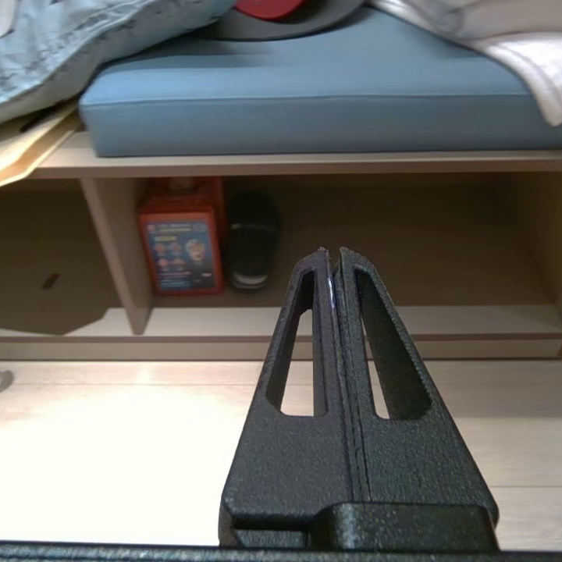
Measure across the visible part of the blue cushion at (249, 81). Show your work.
Physical size ≈ 56.8 cm
Opposite edges: (91, 84), (518, 77)
Size in pixels = √((518 − 91)² + (84 − 77)²) = 427 px
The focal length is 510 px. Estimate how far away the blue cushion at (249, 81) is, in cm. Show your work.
Distance from the camera = focal length × physical size ÷ size in pixels = 510 × 56.8 ÷ 427 = 67.8 cm
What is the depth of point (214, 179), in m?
0.967
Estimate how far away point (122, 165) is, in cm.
70.3
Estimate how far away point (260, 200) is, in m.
1.121
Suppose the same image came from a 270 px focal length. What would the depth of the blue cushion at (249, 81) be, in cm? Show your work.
Distance from the camera = focal length × physical size ÷ size in pixels = 270 × 56.8 ÷ 427 = 35.9 cm
